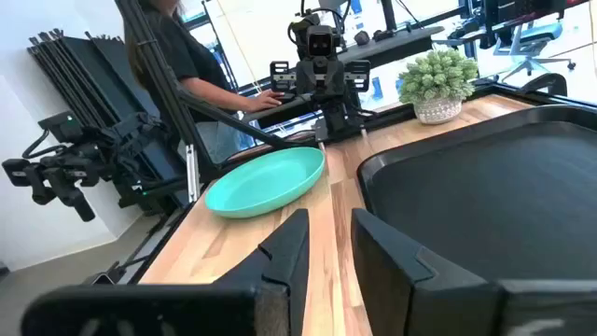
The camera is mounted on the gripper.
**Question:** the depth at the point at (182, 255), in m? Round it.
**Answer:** About 0.50 m.

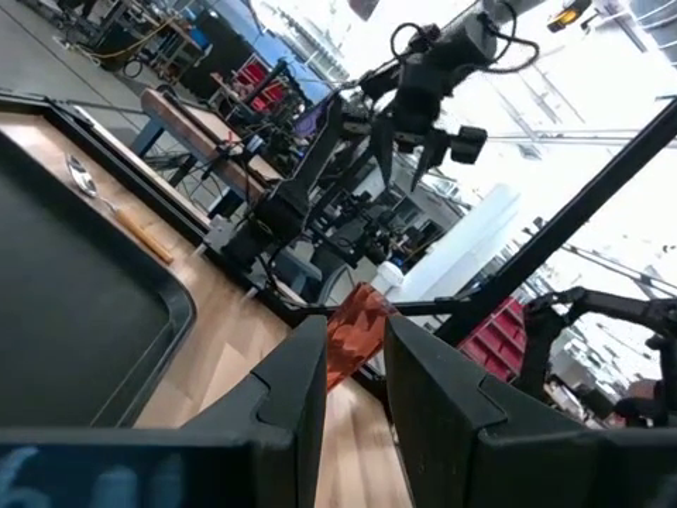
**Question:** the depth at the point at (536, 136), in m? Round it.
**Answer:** About 4.90 m.

